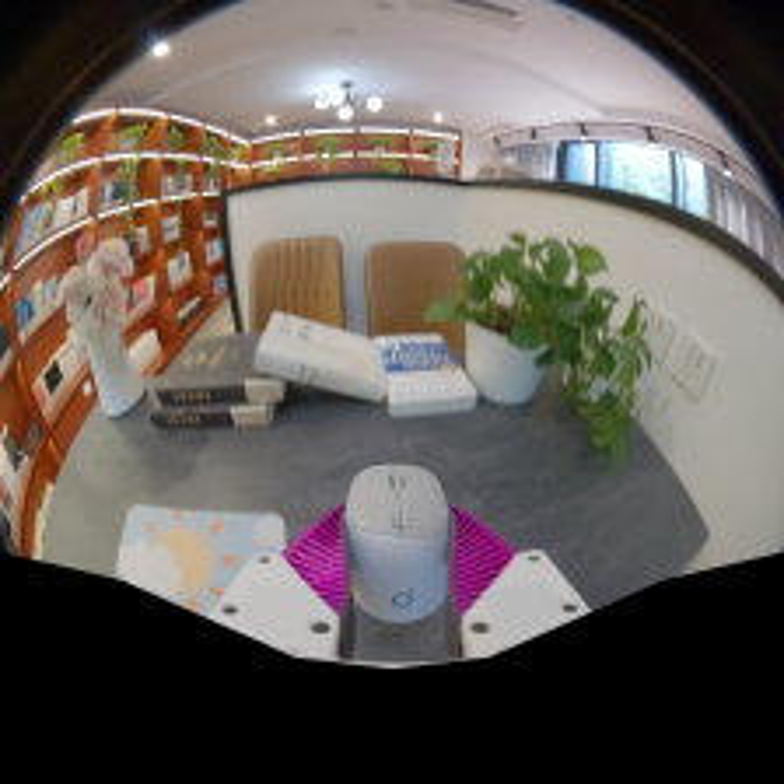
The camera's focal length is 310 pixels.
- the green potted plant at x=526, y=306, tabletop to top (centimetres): 27
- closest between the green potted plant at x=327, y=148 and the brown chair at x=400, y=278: brown chair
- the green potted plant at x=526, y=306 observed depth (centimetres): 38
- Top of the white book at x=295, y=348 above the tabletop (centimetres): 11
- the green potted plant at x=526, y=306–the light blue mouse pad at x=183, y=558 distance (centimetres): 54
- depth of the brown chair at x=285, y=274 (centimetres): 117
